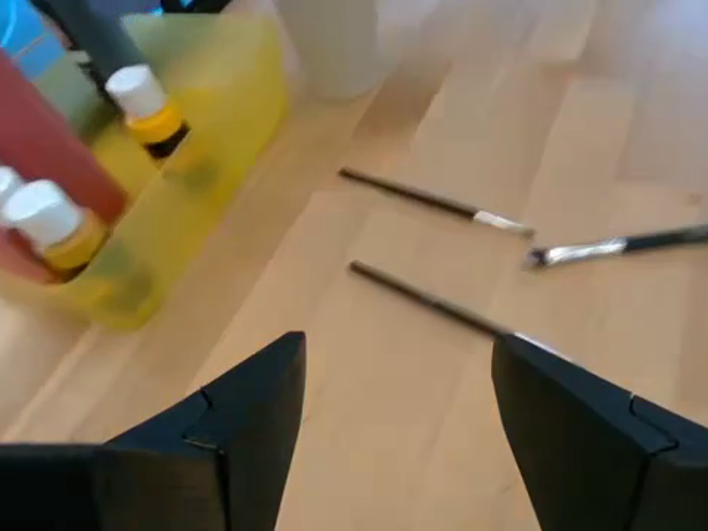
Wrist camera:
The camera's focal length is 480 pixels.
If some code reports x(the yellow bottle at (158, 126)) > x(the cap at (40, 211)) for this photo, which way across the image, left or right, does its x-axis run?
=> right
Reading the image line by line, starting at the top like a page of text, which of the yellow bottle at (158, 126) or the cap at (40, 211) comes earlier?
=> the yellow bottle
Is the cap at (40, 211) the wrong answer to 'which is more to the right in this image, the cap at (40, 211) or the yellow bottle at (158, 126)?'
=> yes
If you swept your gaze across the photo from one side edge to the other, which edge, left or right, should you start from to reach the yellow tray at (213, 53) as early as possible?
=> left
